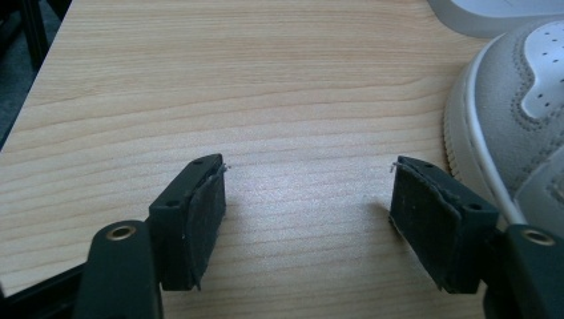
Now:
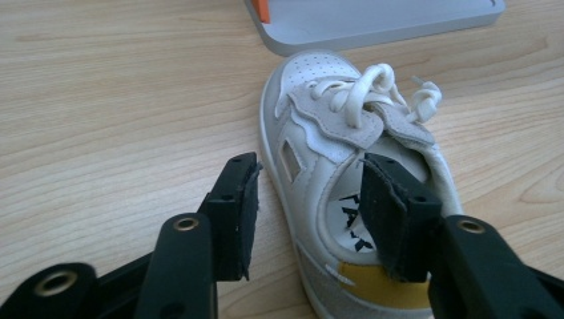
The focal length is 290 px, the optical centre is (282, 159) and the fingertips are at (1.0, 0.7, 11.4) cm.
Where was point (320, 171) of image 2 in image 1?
out of view
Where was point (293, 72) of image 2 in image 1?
[548, 47]
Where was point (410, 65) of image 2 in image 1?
out of view
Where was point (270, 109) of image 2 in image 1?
[503, 103]
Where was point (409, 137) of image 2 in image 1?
out of view
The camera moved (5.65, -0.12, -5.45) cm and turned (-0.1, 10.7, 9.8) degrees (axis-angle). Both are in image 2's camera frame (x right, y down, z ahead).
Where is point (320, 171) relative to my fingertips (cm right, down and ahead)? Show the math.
Same point in image 1: out of view, so can't triangulate
Estimated depth ≈ 9.8 cm
Right of the camera = (x - centre x) * depth / focal length = (320 - 282) * 9.8 / 290 = 1.3 cm
Down from the camera = (y - centre y) * depth / focal length = (171 - 159) * 9.8 / 290 = 0.4 cm
Offset = (right, down, depth) - fingertips = (1.3, 0.4, 9.8) - (1.0, 0.7, 11.4) = (0.3, -0.3, -1.6) cm
Between the fingers? yes
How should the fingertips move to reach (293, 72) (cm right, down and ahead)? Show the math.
Same point in image 1: (548, 47)
Lens distortion: small
Without the rotation = (548, 47) rotated by (0.1, -10.7, -9.8) degrees = (444, 27)
Parallax in x = 444 - 293 = 151 px
Pixels from centre = 444 - 282 = 162 px
Depth = (focal length * move right - pixels from centre * move ahead) / parallax = (290 * 5.65 - 162 * (-5.45)) / 151 = (1638.5 - (-882.9)) / 151 = 2521.4 / 151 = 16.7 cm
Right of the camera = (x - centre x) * depth / focal length = (293 - 282) * 16.7 / 290 = 0.6 cm
Down from the camera = (y - centre y) * depth / focal length = (72 - 159) * 16.7 / 290 = -5.0 cm
Offset = (right, down, depth) - fingertips = (0.6, -5.0, 16.7) - (1.0, 0.7, 11.4) = (-0.4, -5.7, 5.3) cm
Between the fingers? no
